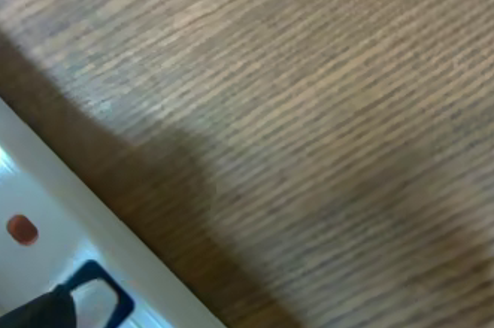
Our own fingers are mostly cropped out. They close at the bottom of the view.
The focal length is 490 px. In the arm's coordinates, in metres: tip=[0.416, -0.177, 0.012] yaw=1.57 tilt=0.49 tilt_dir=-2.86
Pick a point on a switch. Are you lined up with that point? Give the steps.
Switch: pixel (97, 300)
Spot straight below the gripper: (319, 290)
Error right in the picture: about -0.046 m
Error up in the picture: about 0.001 m
Picture right, in the arm's axes = (cos(yaw), sin(yaw)) = (cos(1.57), sin(1.57)) = (0.001, 1.000)
Picture up, in the arm's axes = (-sin(yaw), cos(yaw)) = (-1.000, 0.001)
Move = error right * picture right + error up * picture up = -0.046 * (0.001, 1.000) + 0.001 * (-1.000, 0.001) = (-0.001, -0.046) m
New position = tip + move = (0.416, -0.177) + (-0.001, -0.046) = (0.415, -0.223) m
Distance to move = sqrt((-0.001)^2 + (-0.046)^2) = 0.046 m
Lined up (within 0.02 m)? 0.046 >= 0.02, so no
